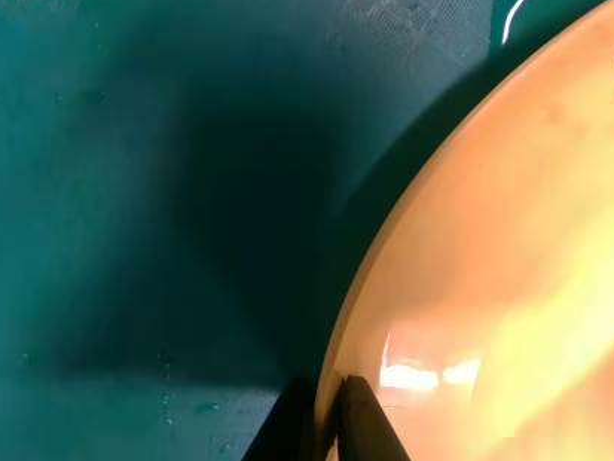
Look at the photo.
(1) From the camera, how far is the tray seen at [43, 185]?
A) 1.4 centimetres
B) 9.1 centimetres
C) 4.9 centimetres
D) 2.7 centimetres
Solution: B
(2) the depth at the plate seen at [592, 229]?
A) 52.4 centimetres
B) 9.3 centimetres
C) 29.4 centimetres
D) 16.5 centimetres
Solution: B
(3) How far does the camera sit from the surface at [317, 66]?
A) 5.2 centimetres
B) 3.2 centimetres
C) 8.5 centimetres
Solution: C
(4) Estimate, in the real 3D scene, the distance from the tray seen at [43, 185] to the plate seen at [592, 229].
A) 10.6 centimetres
B) 22.9 centimetres
C) 15.5 centimetres
D) 33.7 centimetres
Solution: A
(5) At what distance from the camera does the surface at [348, 24] appear?
A) 12.6 centimetres
B) 8.3 centimetres
C) 3.6 centimetres
D) 5.5 centimetres
Solution: B
(6) Estimate the camera's range to the surface at [345, 60].
A) 8.5 centimetres
B) 16.9 centimetres
Solution: A
(7) What's the z-distance of the surface at [92, 310] from the camera?
A) 4.5 centimetres
B) 9.7 centimetres
Solution: B
